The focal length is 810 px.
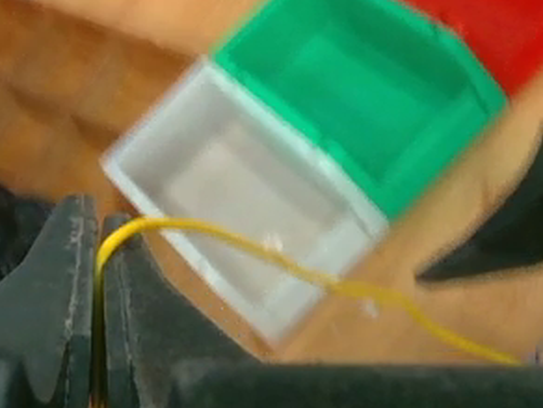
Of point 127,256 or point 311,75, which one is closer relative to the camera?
point 127,256

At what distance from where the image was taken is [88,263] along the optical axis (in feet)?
0.36

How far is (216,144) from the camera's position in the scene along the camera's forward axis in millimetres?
692

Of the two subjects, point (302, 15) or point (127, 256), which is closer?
point (127, 256)

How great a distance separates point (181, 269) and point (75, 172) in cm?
13.5

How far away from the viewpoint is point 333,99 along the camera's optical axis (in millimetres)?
679

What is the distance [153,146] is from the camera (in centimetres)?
63.8

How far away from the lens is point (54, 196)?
2.302ft

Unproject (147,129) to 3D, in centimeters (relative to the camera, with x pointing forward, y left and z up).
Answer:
(62.4, 9.8, 5.8)

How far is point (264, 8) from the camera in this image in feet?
2.06

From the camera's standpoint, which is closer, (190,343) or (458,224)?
(190,343)

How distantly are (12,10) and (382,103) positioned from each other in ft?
1.24

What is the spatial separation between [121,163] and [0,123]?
0.593 ft

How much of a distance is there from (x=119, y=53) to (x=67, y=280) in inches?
25.23

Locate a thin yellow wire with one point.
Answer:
(304, 271)

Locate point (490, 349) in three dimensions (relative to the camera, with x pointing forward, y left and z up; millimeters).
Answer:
(588, -140, -95)

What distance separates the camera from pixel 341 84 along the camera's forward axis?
0.68 meters

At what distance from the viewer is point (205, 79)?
628mm
